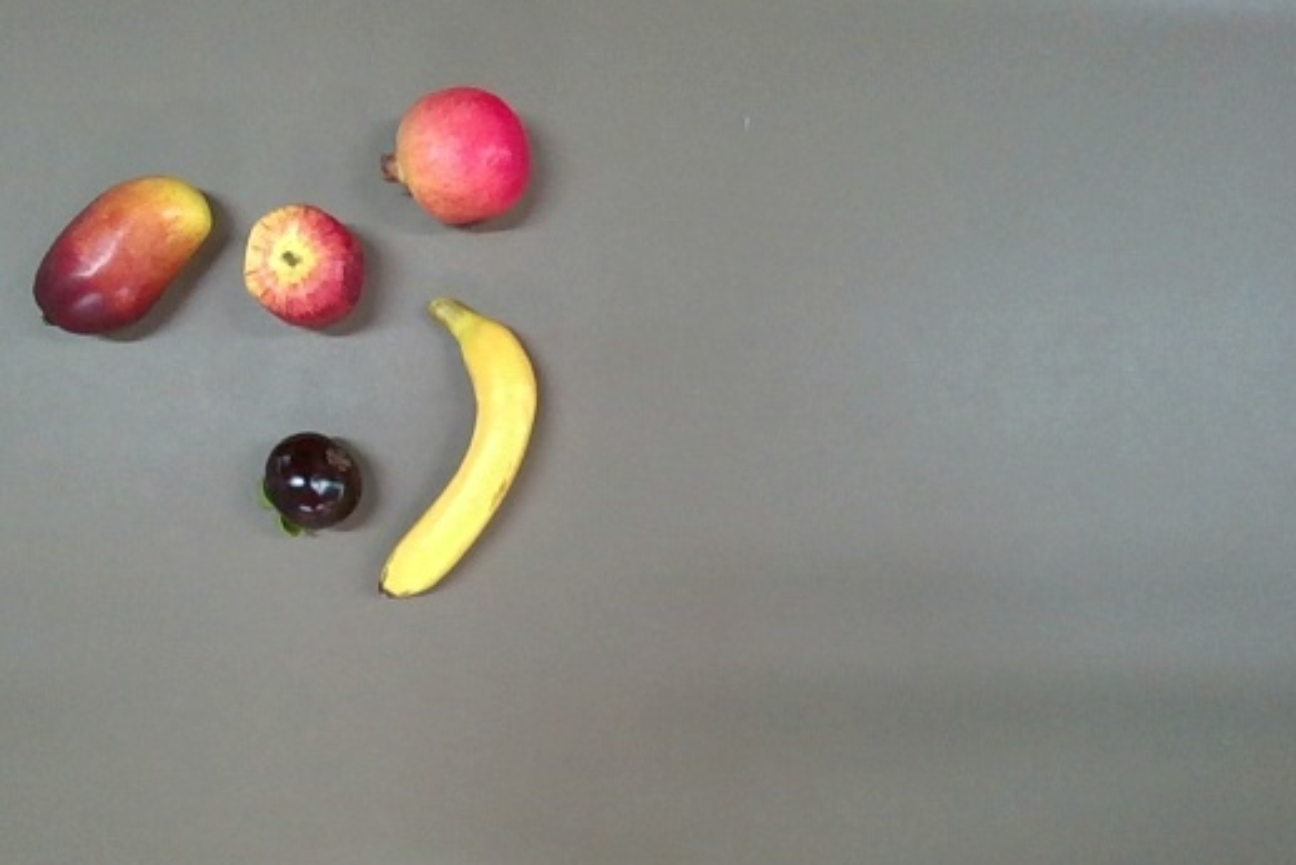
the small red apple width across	3 inches
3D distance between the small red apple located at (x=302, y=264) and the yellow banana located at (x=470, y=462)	6 inches
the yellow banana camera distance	24 inches
